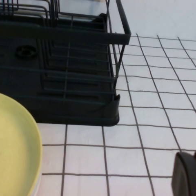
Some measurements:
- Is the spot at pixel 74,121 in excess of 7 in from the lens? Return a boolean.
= True
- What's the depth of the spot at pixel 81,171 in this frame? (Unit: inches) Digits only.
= 10.8
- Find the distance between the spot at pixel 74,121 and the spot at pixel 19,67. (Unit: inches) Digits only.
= 5.7
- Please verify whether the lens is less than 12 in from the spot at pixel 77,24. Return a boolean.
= False
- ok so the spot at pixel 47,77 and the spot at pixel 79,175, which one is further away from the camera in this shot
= spot at pixel 47,77
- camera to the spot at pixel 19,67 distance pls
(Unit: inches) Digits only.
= 15.8
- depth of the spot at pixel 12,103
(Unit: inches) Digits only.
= 11.7
